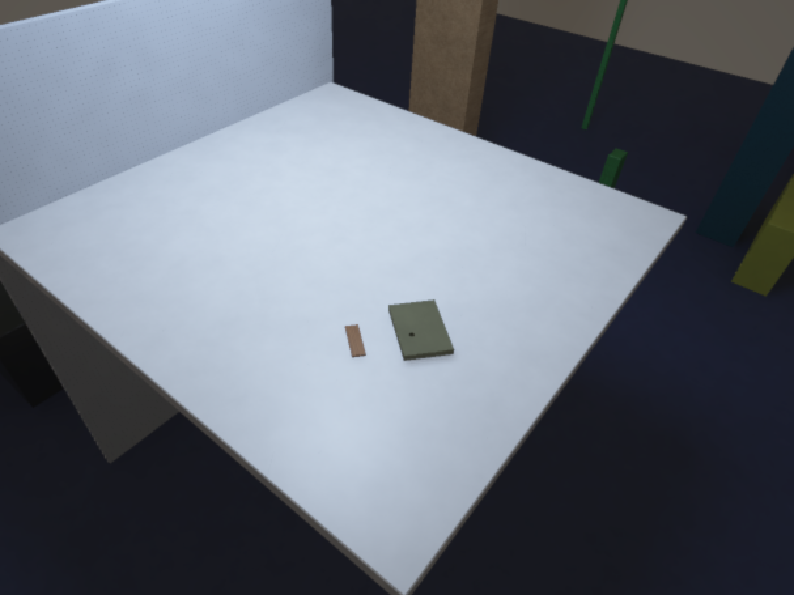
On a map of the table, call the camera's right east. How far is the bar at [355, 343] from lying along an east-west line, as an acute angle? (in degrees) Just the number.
77
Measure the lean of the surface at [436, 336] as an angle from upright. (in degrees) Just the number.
90
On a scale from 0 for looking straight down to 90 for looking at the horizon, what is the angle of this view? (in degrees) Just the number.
47
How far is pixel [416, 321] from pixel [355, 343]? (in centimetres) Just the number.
11.8
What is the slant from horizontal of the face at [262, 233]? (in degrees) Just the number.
0
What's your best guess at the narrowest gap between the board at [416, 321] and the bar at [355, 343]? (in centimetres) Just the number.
6.0
